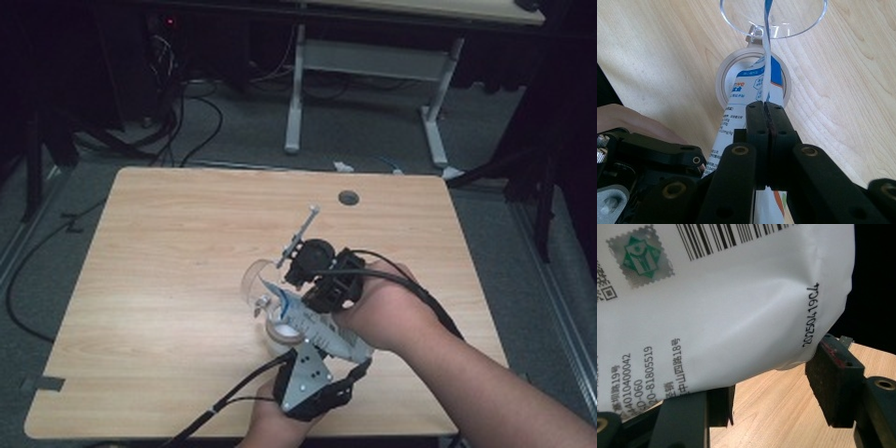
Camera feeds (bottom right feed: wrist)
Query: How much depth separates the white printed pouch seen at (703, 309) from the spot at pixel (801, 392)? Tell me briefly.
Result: My estimate is 210 mm.
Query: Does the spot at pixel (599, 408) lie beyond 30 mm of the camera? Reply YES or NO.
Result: YES.
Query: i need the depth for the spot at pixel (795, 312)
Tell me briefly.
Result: The camera is 63 mm from the spot at pixel (795, 312).
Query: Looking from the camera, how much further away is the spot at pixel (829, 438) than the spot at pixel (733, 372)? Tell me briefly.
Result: About 155 mm further away.
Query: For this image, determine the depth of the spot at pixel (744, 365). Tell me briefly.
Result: That's 65 mm.
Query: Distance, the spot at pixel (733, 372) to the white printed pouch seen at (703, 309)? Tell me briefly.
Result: My estimate is 21 mm.
